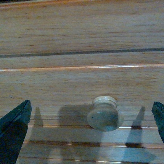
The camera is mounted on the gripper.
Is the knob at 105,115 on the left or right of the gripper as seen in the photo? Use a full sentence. Relative to the end effector, the knob at 105,115 falls on the right.
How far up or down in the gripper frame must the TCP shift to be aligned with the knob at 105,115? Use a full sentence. The gripper-frame vertical offset from the gripper line to the knob at 105,115 comes out to 0.9cm down.
